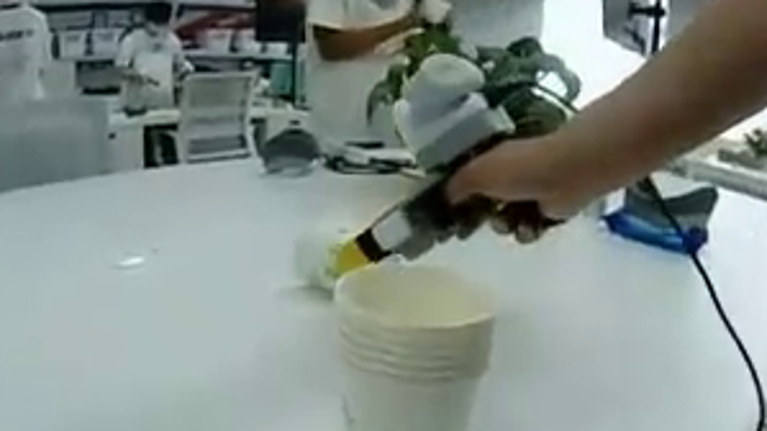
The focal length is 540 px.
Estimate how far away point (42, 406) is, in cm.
30.6
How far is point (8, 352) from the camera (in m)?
0.36
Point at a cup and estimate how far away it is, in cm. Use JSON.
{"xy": [429, 329], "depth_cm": 20.9}
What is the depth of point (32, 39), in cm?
177.4
